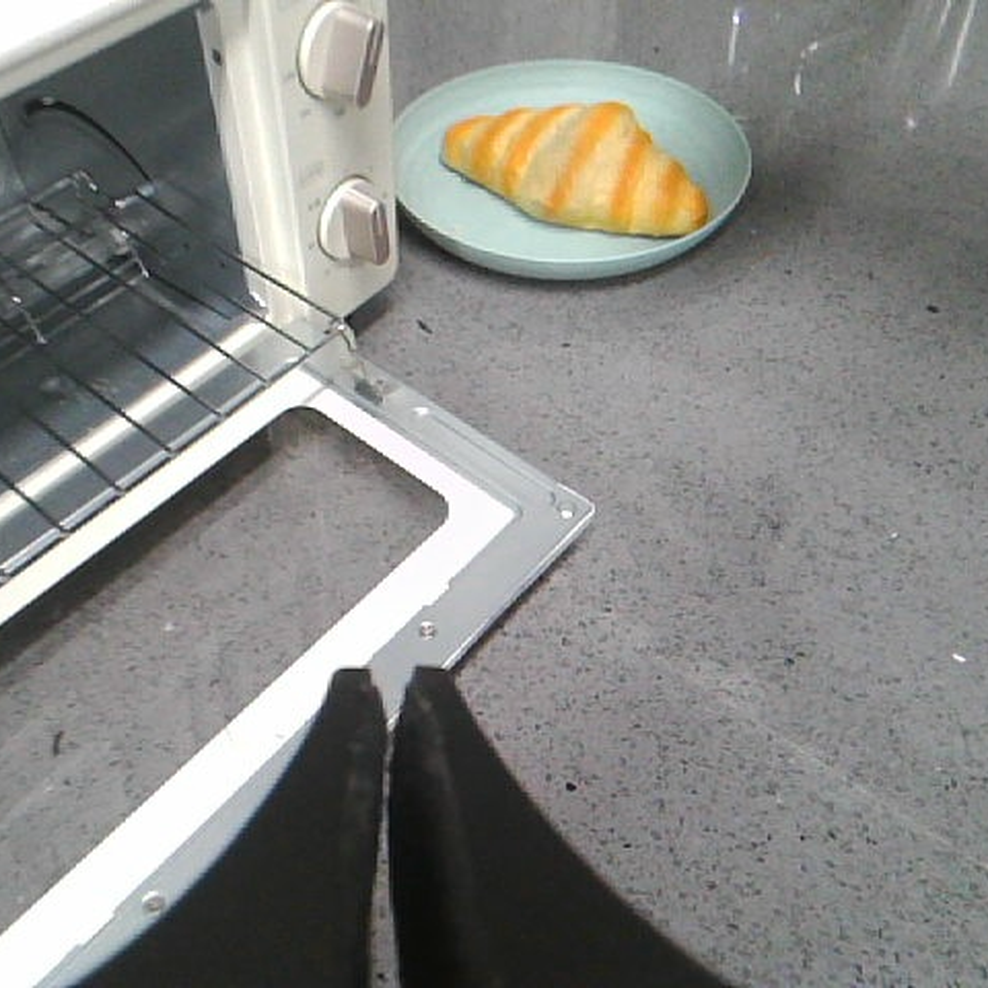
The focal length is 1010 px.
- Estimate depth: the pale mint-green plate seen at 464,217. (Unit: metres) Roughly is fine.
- 0.56m
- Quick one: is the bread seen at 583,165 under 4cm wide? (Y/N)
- N
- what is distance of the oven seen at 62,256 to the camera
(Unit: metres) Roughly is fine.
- 0.49m
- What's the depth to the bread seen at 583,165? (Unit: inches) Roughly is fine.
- 21in
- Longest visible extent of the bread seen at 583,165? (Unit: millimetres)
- 141mm
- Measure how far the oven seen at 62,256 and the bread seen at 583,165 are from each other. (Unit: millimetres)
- 267mm
